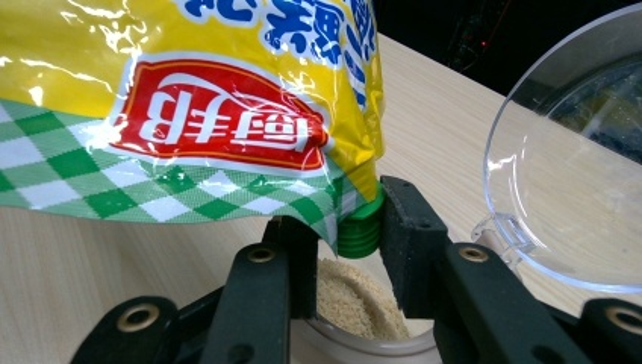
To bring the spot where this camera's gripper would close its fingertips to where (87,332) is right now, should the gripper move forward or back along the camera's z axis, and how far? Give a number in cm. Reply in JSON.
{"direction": "forward", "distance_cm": 5.7}

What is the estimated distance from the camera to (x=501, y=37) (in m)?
1.765

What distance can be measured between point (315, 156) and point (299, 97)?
0.014 meters

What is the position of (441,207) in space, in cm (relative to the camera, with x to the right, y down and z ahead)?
(10.6, 2.1, 28.7)

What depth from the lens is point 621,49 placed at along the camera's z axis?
0.100 meters

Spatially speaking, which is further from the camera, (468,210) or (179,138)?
(468,210)

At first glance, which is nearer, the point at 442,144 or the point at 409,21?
the point at 442,144

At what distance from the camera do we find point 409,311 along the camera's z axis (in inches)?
3.23

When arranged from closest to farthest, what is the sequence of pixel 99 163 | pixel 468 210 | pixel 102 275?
pixel 99 163
pixel 102 275
pixel 468 210

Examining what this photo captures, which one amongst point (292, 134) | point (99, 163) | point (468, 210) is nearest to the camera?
point (99, 163)

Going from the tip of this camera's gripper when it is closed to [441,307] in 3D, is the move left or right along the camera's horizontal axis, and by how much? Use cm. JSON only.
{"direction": "right", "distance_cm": 2.0}

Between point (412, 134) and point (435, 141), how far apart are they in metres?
0.026

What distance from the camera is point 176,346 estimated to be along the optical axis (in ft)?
0.198

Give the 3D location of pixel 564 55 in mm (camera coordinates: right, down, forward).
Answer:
(80, -42, 107)

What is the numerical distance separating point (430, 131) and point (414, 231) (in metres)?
0.331

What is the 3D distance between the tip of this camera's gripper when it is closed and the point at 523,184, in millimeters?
68

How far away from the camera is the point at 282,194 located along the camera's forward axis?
0.063 meters

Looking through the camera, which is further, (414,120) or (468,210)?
(414,120)

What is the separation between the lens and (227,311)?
0.056 meters

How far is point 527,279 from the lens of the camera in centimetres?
24.2

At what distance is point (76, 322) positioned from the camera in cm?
17.2

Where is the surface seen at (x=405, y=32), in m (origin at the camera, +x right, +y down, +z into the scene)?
(0.406, -0.714, 1.554)

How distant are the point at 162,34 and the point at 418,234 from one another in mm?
72

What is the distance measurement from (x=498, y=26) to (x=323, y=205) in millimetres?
2153

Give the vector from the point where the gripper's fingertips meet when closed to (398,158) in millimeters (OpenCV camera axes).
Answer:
(71, -33, 218)

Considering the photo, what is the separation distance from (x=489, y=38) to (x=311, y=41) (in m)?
2.156

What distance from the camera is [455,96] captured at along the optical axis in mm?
468
